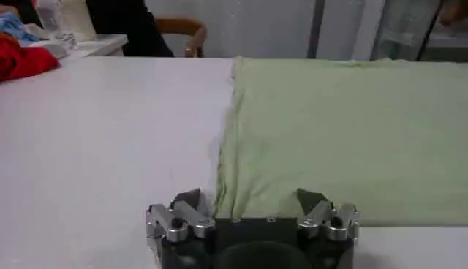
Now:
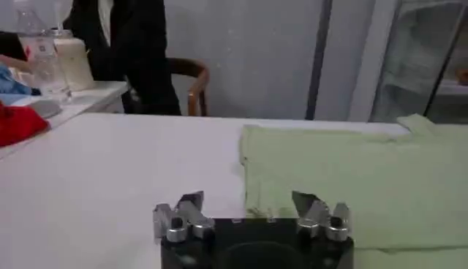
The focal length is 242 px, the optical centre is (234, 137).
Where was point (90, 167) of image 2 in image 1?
[96, 90]
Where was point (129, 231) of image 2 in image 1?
[127, 123]
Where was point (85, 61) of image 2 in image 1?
[86, 11]
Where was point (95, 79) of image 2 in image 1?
[97, 32]
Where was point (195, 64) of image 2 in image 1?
[191, 22]
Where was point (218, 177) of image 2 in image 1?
[199, 94]
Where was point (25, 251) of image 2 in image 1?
[54, 132]
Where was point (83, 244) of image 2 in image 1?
[94, 129]
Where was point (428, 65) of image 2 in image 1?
[422, 15]
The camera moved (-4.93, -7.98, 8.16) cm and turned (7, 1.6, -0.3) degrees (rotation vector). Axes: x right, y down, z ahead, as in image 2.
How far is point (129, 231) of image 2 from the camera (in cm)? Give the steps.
Same point in image 1: (127, 123)
Lens distortion: small
Without the rotation = (127, 123) rotated by (-7, -1.6, 0.3) degrees = (119, 152)
Shift in y = 152 - 231 = -79 px
Pixels from centre = 152 - 137 = 15 px
Depth = (focal length * move down - pixels from centre * move ahead) / shift = (242 * (-7.98) - 15 * 8.16) / (-79) = (-1931.16 - 122.4) / (-79) = -2053.56 / (-79) = 26.0 cm
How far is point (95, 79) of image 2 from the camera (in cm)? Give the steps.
Same point in image 1: (97, 32)
Lens distortion: small
Without the rotation = (97, 32) rotated by (-7, -1.6, 0.3) degrees = (95, 63)
Shift in y = 63 - 79 = -16 px
Pixels from centre = 63 - 137 = -74 px
Depth = (focal length * move down - pixels from centre * move ahead) / shift = (242 * (-7.98) - (-74) * 8.16) / (-16) = (-1931.16 - (-603.84)) / (-16) = -1327.32 / (-16) = 83.0 cm
